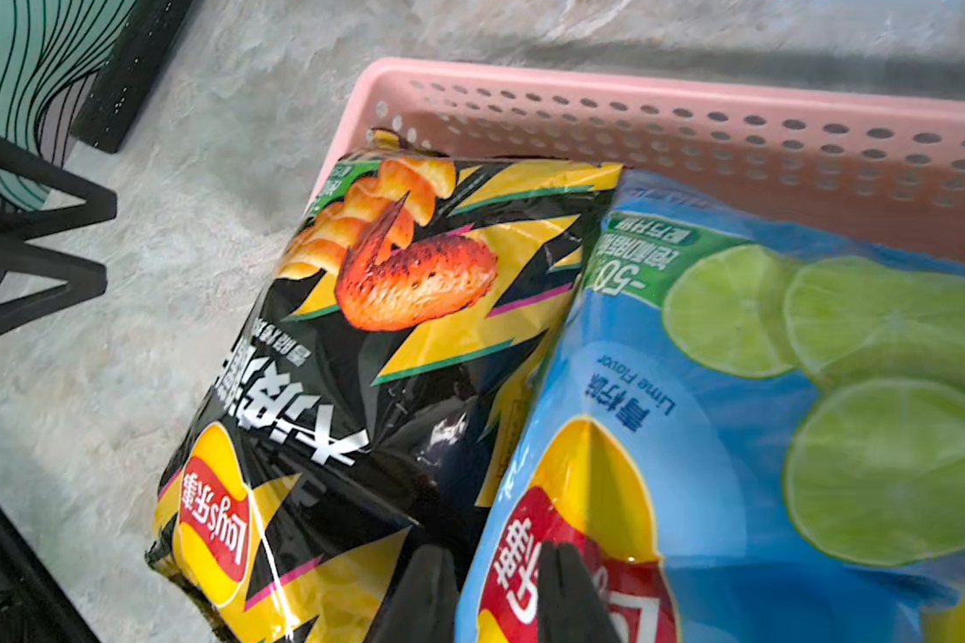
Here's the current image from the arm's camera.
Query: Which way should I jog the tool to line it up with the light blue bag at pixel (807,450), left or right? Return JSON.
Result: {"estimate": "right"}
Query: What is the remaining forward travel for the fingers to reach the light blue bag at pixel (807,450)? Report lengths in centimeters. Return JSON.
Result: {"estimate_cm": 3.8}
